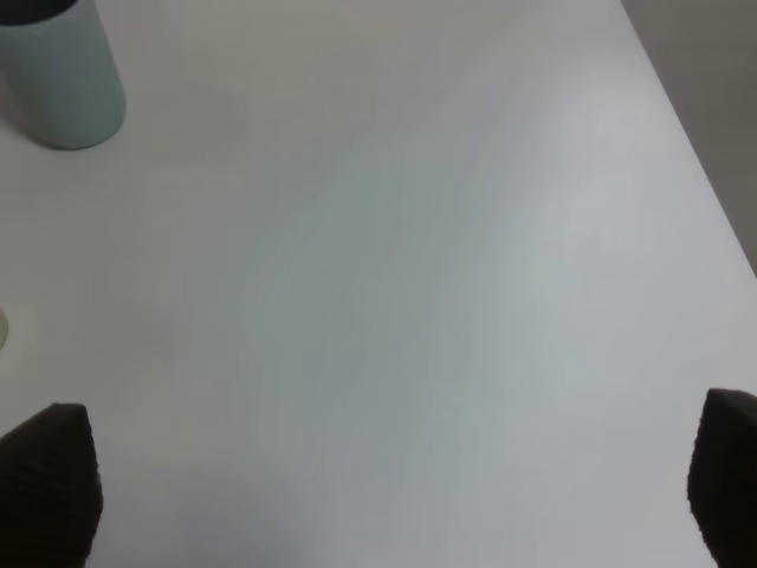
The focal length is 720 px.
| fingertip move to the teal plastic cup located at x=60, y=70 | 16.6 cm left, 2.9 cm up, 31.4 cm forward |
